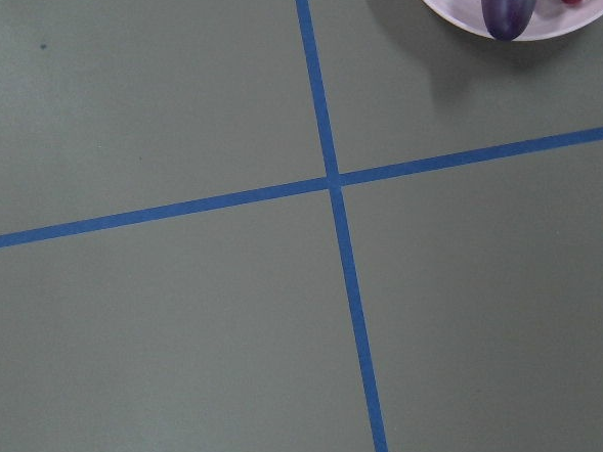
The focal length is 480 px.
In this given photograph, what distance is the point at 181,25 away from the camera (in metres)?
0.398

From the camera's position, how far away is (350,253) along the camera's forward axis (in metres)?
0.389

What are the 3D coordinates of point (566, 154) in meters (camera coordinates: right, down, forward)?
(0.213, -0.057, 0.380)

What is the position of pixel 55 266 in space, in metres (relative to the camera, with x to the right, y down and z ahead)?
(-0.207, 0.034, 0.402)

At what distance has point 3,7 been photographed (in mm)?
407

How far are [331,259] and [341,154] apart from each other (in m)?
0.086

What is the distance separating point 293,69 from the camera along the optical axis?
39.3 centimetres

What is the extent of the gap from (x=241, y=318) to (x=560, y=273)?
0.262 m

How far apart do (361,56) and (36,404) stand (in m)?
0.400

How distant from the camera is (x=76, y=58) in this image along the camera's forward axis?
0.403m

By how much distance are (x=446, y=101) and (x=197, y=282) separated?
25.3 centimetres

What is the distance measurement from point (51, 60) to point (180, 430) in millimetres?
330

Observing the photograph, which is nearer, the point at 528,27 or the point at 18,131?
the point at 528,27

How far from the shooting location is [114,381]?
0.399 metres

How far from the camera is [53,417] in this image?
1.320ft

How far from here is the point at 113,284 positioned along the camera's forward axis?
40.0 centimetres

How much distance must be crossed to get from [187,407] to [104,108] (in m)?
0.260

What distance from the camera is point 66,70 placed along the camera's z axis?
0.403 meters

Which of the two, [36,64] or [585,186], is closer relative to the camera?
[585,186]

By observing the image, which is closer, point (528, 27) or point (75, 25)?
point (528, 27)

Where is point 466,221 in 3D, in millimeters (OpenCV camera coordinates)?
(134, -4, 384)
